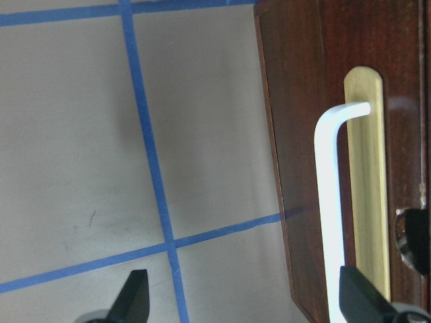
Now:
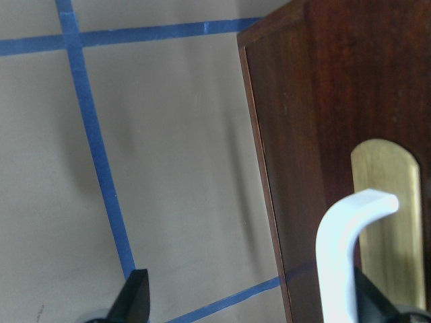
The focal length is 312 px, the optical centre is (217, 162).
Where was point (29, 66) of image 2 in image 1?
[94, 27]
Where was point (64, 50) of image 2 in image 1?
[119, 16]
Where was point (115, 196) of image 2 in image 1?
[151, 132]
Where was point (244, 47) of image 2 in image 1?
[258, 16]
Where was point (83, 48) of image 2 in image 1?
[133, 15]
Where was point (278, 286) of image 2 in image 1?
[279, 221]
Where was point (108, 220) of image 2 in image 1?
[145, 150]
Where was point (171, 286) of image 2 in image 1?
[191, 209]
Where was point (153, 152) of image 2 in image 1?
[182, 99]
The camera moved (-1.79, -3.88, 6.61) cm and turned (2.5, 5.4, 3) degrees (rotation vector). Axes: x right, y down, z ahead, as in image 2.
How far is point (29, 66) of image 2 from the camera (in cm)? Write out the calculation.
Same point in image 1: (94, 27)
Lens distortion: small
Without the rotation = (94, 27) rotated by (-2.5, -5.4, -3) degrees = (54, 45)
Parallax in x = 54 - 29 = 25 px
Pixels from centre = 54 - 217 = -163 px
Depth = (focal length * move right - pixels from centre * move ahead) / parallax = (312 * (-1.79) - (-163) * 6.61) / 25 = (-558.48 - (-1077.43)) / 25 = 518.95 / 25 = 20.8 cm
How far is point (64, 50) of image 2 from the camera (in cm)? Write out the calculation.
Same point in image 1: (119, 16)
Lens distortion: small
Without the rotation = (119, 16) rotated by (-2.5, -5.4, -3) degrees = (80, 34)
Parallax in x = 80 - 64 = 16 px
Pixels from centre = 80 - 217 = -137 px
Depth = (focal length * move right - pixels from centre * move ahead) / parallax = (312 * (-1.79) - (-137) * 6.61) / 16 = (-558.48 - (-905.57)) / 16 = 347.09 / 16 = 21.7 cm
